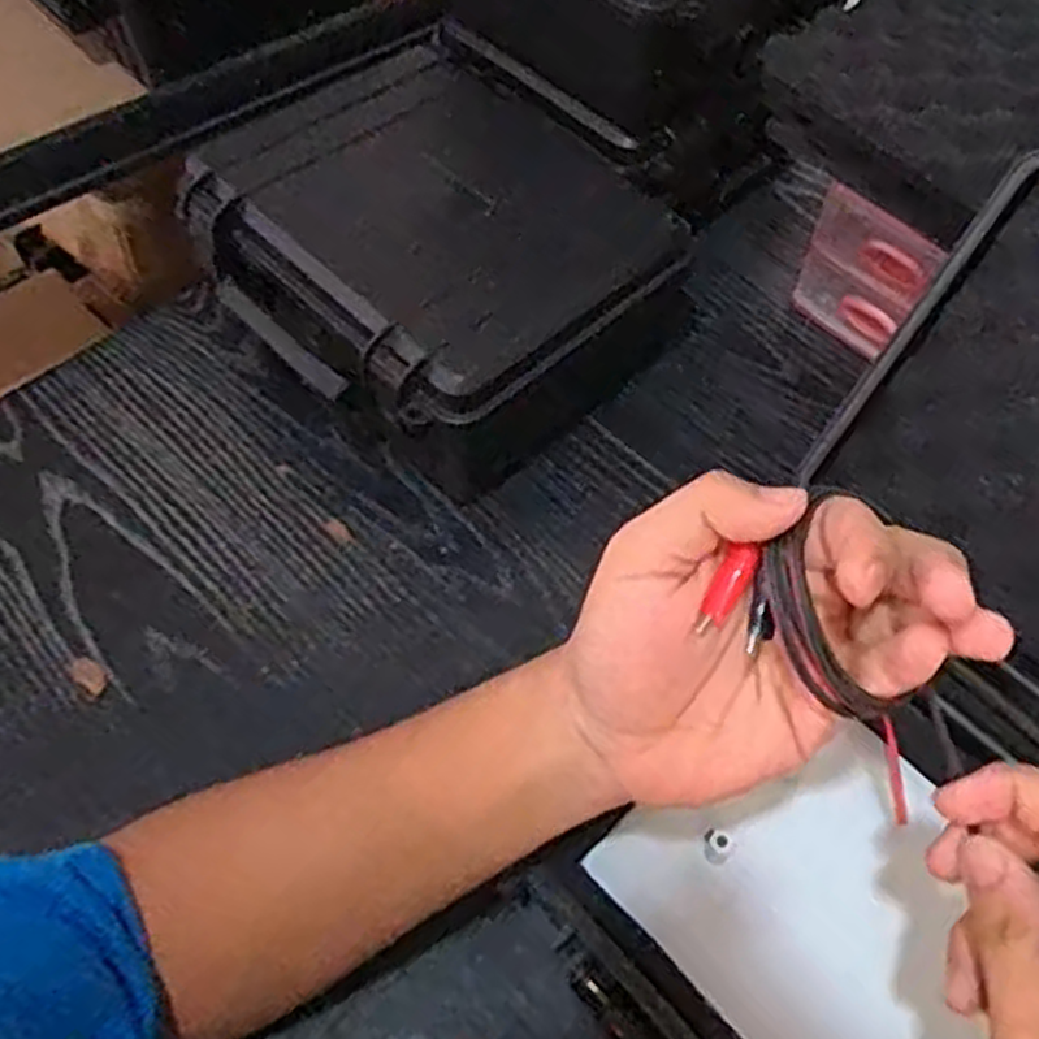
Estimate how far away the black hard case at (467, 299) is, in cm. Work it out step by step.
Endpoints: (251, 122), (598, 404)
True span ≈ 29.6 cm
Span in pixels = √((598 - 251)² + (404 - 122)²) = 447 px
Focal length ≈ 1000 px
Distance = focal length × true span / span in pixels = 1000 × 29.6 / 447 = 66.2 cm
